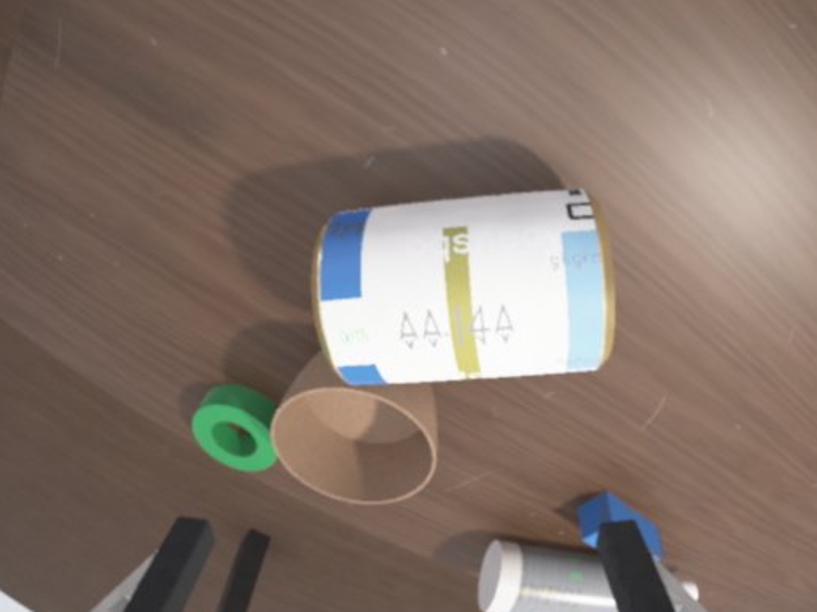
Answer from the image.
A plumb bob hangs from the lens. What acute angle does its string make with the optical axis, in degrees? 33°.
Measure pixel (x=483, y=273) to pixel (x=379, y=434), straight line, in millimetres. 168 millimetres.
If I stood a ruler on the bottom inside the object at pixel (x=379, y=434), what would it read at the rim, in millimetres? 43 millimetres.
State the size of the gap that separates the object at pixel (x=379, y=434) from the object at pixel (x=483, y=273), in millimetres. 7 millimetres.
